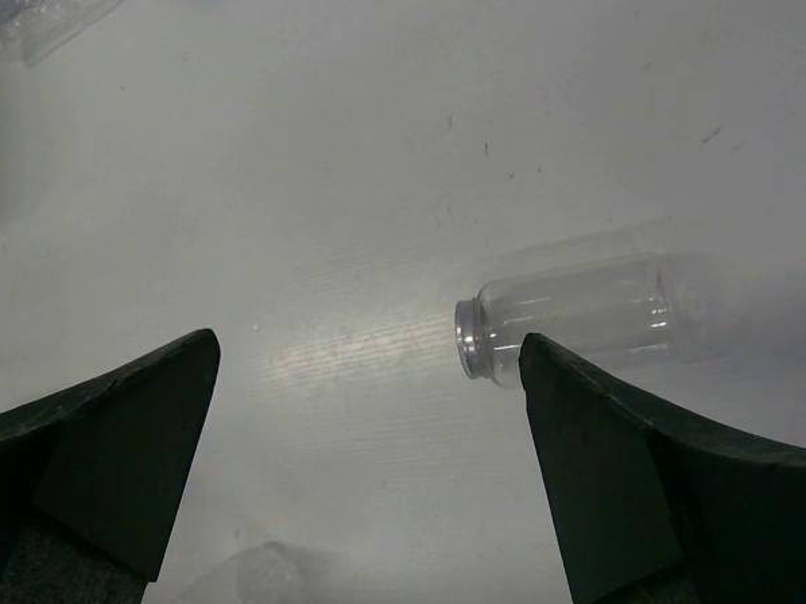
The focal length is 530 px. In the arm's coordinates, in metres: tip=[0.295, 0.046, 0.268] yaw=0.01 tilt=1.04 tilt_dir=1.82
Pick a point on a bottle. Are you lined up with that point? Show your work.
Bottle: at (609, 310)
Spot straight below the gripper: (511, 341)
Offset right in the picture ≈ 0.066 m
Offset up in the picture ≈ 0.021 m
Picture right, in the arm's axes = (cos(yaw), sin(yaw)) = (cos(0.01), sin(0.01)) = (1.000, 0.010)
Picture up, in the arm's axes = (-sin(yaw), cos(yaw)) = (-0.010, 1.000)
Move = offset right × picture right + offset up × picture up = 0.066 × (1.000, 0.010) + 0.021 × (-0.010, 1.000) = (0.066, 0.022) m
Target = tip + move = (0.295, 0.046) + (0.066, 0.022) = (0.361, 0.068) m
Distance to move = √(0.066² + 0.022²) = 0.070 m
Lined up (within 0.02 m)? 0.070 ≥ 0.02, so no
